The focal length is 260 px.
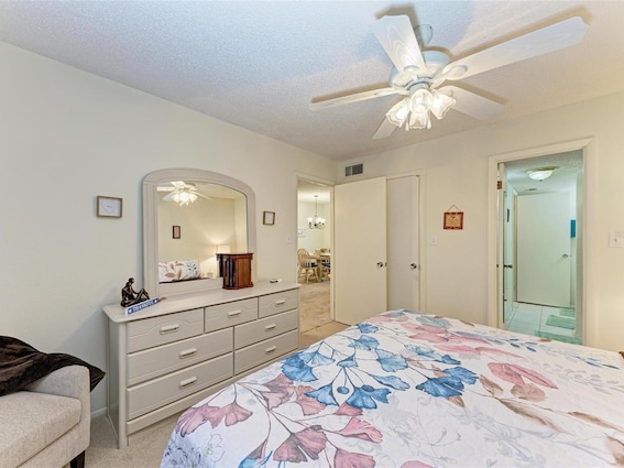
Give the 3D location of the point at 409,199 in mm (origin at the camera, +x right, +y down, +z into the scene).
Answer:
(1214, -428, 3354)

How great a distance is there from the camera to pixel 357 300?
12.1 feet

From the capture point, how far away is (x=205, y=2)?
49.5 inches

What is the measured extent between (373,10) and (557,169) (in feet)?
13.2

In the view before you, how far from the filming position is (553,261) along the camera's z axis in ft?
16.1

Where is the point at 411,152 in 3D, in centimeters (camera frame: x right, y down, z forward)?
(123, -102, 335)

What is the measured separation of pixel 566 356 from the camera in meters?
1.33

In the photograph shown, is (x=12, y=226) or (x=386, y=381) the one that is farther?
(x=12, y=226)

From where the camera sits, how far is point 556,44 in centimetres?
117

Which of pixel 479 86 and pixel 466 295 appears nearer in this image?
pixel 479 86

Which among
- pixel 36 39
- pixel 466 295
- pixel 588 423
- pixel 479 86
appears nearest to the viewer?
pixel 588 423

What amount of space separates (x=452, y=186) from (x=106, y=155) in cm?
330

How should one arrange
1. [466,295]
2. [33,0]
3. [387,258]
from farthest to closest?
[387,258]
[466,295]
[33,0]

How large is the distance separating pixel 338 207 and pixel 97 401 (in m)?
3.28

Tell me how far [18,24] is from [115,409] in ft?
7.64

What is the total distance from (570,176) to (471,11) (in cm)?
451

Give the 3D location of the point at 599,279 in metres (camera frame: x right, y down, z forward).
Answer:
(2.37, 0.37, 2.28)

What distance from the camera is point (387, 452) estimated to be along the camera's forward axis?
2.37 ft

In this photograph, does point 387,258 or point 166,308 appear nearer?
point 166,308

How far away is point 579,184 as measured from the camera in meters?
3.46

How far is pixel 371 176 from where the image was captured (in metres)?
3.73

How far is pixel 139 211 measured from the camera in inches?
80.3

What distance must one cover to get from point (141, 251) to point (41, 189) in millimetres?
706
